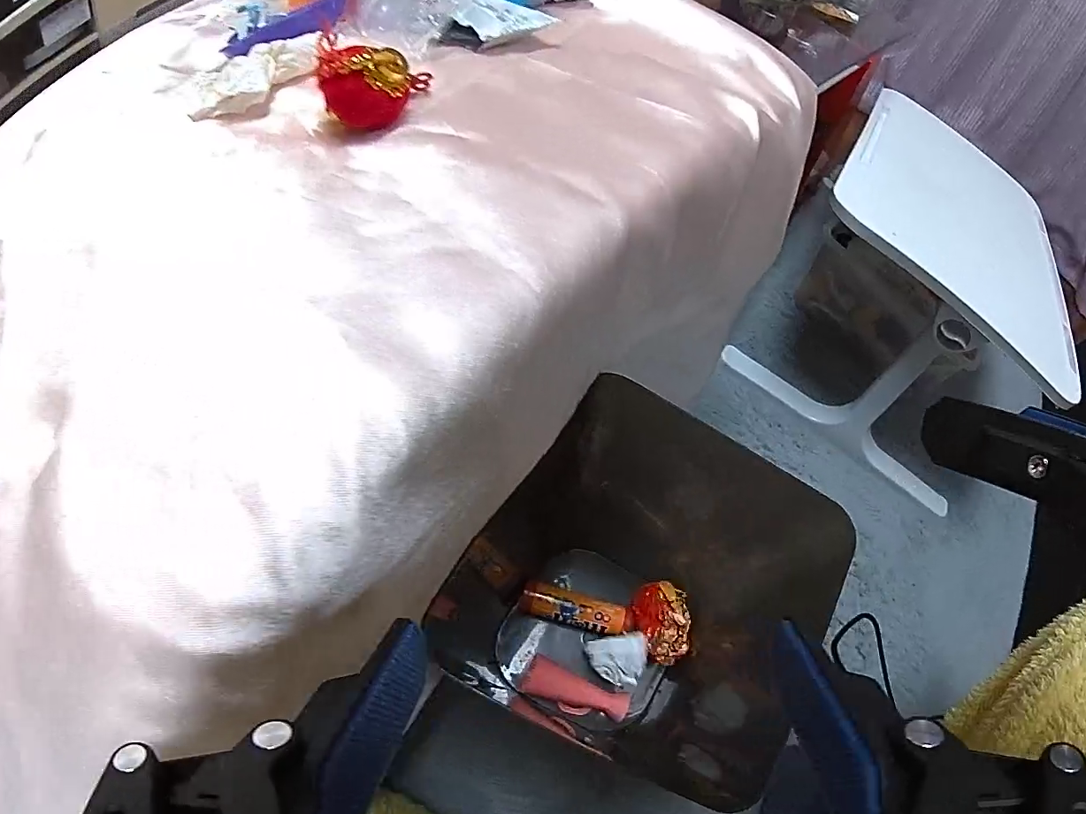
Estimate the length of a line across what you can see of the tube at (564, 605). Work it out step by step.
Real size ~ 10.0 cm
Edge pixels: (522, 593), (631, 626)
Size in pixels = sqrt((631 - 522)**2 + (626 - 593)**2) = 114 px
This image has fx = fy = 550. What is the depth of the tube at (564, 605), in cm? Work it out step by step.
Distance from the camera = focal length * real size / size in pixels = 550 * 10.0 / 114 = 48.2 cm
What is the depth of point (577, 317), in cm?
16.0
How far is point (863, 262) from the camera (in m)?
0.594
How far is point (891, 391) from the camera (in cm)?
54.8
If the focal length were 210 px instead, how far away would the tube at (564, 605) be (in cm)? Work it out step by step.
Distance from the camera = focal length * real size / size in pixels = 210 * 10.0 / 114 = 18.4 cm
